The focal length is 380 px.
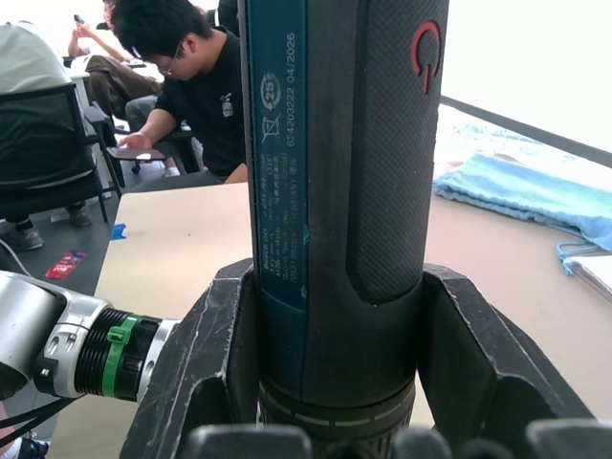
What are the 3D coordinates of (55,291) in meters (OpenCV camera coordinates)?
(-0.170, 0.046, 0.248)

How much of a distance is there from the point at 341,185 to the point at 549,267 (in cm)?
51.2

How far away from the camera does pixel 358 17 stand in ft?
0.18

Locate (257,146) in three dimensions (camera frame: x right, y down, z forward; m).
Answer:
(-0.009, -0.013, 0.067)

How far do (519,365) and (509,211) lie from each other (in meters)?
0.59

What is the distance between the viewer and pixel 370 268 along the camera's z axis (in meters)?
0.07

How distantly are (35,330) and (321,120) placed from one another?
25.3 centimetres

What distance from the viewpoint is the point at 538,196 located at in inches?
23.76

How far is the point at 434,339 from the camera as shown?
76 millimetres

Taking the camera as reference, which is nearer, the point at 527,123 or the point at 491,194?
the point at 491,194

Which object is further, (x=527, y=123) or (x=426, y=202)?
(x=527, y=123)

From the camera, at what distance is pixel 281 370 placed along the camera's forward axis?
0.257 ft

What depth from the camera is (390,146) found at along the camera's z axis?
0.205ft

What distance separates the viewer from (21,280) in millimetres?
238

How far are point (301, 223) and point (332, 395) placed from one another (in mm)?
37

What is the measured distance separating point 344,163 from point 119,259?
483 mm

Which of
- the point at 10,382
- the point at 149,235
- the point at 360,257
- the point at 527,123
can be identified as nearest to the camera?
the point at 360,257

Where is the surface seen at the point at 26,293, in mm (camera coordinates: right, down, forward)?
(-180, 45, 234)

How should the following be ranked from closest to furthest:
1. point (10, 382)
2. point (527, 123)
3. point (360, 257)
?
point (360, 257) → point (10, 382) → point (527, 123)

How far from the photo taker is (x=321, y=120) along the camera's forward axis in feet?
0.20

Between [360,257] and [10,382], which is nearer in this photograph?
[360,257]

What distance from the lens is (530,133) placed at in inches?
34.62
